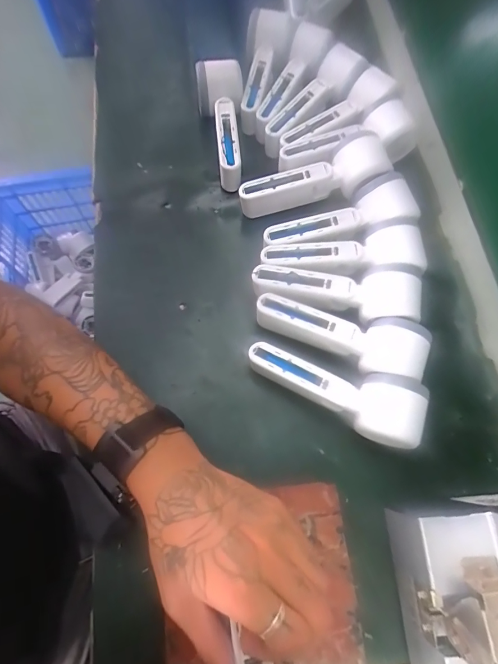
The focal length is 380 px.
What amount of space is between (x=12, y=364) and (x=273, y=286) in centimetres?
23.6

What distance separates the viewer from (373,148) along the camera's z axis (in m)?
0.39

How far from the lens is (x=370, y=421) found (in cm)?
32.9

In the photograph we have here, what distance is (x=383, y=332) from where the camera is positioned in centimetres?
35.4

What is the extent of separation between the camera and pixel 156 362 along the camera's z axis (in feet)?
1.28

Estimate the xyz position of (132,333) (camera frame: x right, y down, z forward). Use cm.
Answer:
(-12.1, 0.2, 39.7)

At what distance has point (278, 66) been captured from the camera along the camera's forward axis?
1.456ft

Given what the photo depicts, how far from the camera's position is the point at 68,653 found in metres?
0.42

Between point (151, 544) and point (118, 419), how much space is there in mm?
89

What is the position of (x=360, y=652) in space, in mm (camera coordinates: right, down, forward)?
(81, 233, 277)

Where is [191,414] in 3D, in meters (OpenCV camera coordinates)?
(-0.055, 0.080, 0.370)

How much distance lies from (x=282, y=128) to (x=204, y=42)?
0.827 ft

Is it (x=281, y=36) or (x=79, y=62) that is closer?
(x=281, y=36)

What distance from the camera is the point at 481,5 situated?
591 millimetres

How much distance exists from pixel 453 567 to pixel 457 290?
26.6 centimetres

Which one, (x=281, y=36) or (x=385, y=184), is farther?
(x=281, y=36)

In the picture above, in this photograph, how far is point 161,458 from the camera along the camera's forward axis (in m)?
0.28

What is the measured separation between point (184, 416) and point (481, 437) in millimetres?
287

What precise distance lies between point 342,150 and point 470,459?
13.28 inches

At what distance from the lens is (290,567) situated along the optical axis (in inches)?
9.39

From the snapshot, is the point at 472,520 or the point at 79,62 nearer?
the point at 472,520

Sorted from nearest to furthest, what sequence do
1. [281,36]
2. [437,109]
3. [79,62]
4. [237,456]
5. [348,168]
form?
[237,456] → [348,168] → [281,36] → [437,109] → [79,62]

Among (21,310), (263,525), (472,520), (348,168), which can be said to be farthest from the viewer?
(348,168)
